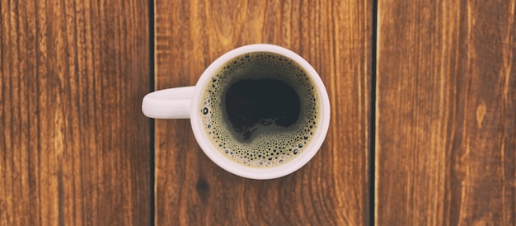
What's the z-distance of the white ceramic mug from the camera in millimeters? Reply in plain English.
Looking through the camera, the white ceramic mug is about 504 mm away.
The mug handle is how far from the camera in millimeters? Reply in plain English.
Measured from the camera, the mug handle is 502 mm away.
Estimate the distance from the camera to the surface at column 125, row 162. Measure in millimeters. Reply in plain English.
From the lens, the surface at column 125, row 162 is about 564 mm away.
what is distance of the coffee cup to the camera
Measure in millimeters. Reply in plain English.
The scene depth at the coffee cup is 541 mm.
